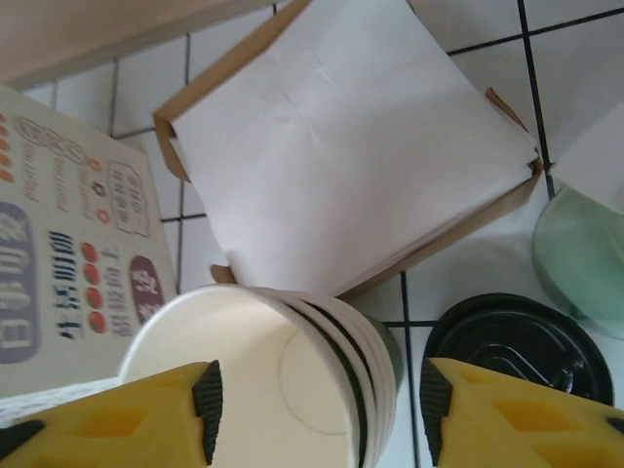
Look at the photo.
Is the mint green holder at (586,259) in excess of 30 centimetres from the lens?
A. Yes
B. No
B
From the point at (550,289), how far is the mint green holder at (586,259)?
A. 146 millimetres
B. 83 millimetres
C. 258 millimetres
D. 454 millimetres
B
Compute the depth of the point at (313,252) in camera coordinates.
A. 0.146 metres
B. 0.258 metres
B
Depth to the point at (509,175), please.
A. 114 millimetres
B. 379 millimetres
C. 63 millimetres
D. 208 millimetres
D
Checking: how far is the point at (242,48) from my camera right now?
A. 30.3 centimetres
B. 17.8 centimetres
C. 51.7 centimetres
A
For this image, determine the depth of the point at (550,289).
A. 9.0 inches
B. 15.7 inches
A
